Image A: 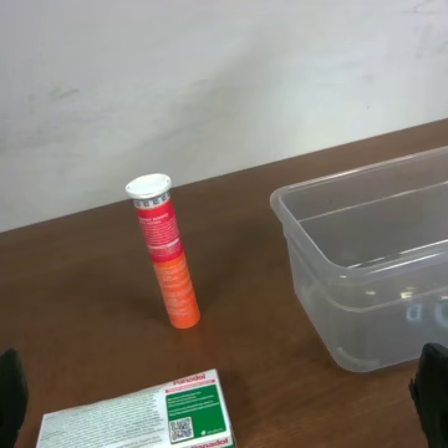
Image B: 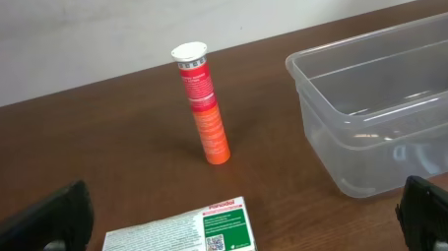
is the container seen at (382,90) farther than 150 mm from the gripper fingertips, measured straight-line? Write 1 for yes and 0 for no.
1
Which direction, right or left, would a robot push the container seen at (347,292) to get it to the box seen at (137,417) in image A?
left
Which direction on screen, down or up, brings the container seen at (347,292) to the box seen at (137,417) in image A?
down
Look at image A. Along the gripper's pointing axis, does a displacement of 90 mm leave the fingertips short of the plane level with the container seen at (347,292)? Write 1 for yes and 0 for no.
1
